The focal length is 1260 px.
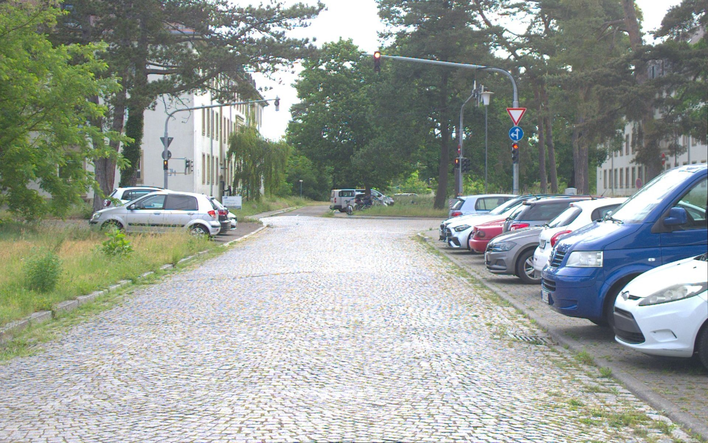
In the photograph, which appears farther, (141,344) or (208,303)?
(208,303)

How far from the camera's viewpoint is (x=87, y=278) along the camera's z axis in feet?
64.5

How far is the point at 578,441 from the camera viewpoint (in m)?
8.19

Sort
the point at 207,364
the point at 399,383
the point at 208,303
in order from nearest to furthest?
the point at 399,383 < the point at 207,364 < the point at 208,303

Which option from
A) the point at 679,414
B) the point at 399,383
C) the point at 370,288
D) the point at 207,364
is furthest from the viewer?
the point at 370,288

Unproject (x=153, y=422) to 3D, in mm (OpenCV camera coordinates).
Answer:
(-1331, 1371, 8510)

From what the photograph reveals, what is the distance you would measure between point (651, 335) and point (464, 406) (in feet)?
8.59

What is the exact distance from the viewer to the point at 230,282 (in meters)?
21.3

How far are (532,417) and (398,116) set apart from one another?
7121 cm

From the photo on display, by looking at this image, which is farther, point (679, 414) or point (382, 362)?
point (382, 362)

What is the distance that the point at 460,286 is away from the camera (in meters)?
21.3

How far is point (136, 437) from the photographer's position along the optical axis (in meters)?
8.01

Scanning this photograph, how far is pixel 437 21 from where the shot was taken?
79.8 metres

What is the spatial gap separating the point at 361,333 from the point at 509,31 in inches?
2501

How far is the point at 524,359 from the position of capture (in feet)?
40.8

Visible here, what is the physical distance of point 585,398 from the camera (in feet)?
33.1

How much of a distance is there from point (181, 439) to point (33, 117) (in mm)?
27805

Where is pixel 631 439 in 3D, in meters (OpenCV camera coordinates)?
(1.88, 1.48, 8.49)

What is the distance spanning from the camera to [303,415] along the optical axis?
8786mm

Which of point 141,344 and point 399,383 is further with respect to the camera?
point 141,344

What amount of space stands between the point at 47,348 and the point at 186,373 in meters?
3.17

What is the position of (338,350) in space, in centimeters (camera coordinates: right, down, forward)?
(-13, 130, 1244)

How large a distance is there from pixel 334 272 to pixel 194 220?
13.4m
